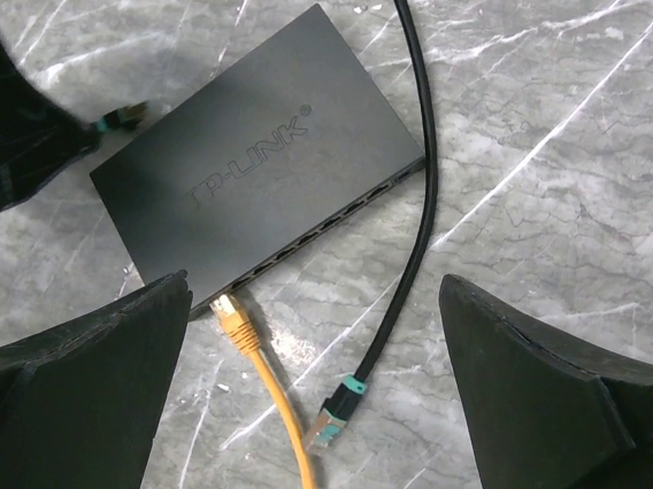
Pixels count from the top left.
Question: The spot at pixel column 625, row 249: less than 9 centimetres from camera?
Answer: No.

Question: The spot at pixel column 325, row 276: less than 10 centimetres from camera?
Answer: No.

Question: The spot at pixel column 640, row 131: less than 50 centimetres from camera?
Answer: Yes.

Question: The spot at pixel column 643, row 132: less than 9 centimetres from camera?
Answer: No.

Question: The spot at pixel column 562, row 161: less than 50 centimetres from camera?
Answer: Yes.

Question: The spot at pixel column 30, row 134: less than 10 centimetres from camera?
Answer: No.

